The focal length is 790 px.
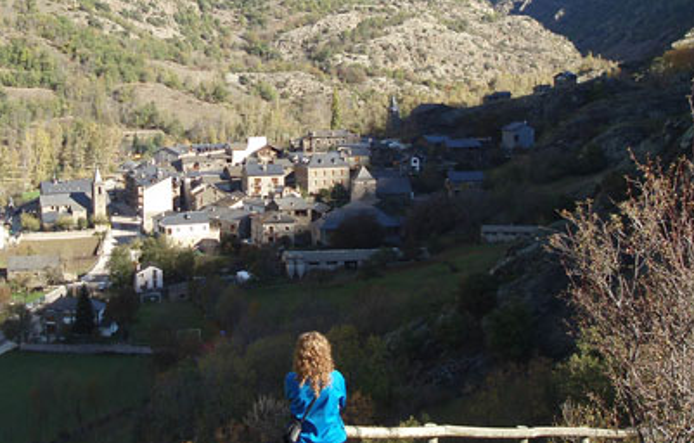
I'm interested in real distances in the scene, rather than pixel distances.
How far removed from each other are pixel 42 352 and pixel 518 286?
81.3 feet

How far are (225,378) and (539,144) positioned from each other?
41.4 metres

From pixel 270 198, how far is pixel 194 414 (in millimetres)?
35653

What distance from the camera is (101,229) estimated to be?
204 ft

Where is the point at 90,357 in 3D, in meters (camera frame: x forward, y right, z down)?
(35.97, -11.95, 6.35)

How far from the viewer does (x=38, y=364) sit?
35043 millimetres

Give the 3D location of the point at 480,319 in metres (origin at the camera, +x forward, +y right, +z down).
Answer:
(21.80, 3.60, 2.66)

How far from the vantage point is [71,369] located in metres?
34.0

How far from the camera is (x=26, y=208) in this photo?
67491 millimetres

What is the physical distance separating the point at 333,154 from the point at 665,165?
44.1 metres

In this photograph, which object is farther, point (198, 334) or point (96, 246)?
point (96, 246)

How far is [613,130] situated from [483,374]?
108 ft

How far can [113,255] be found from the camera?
50.3 meters

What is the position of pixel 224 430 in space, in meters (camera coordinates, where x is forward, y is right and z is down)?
(20.30, -3.20, 5.42)

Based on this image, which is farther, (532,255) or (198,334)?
(198,334)

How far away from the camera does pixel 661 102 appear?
176 ft

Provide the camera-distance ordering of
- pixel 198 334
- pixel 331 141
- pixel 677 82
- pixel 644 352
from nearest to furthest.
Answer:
pixel 644 352 → pixel 198 334 → pixel 677 82 → pixel 331 141

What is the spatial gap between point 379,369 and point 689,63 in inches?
2405

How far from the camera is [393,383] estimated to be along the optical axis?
793 inches

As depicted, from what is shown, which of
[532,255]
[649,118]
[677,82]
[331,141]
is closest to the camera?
[532,255]

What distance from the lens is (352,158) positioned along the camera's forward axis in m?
68.3

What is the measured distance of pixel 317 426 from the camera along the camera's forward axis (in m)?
5.78

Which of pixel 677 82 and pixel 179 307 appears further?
pixel 677 82
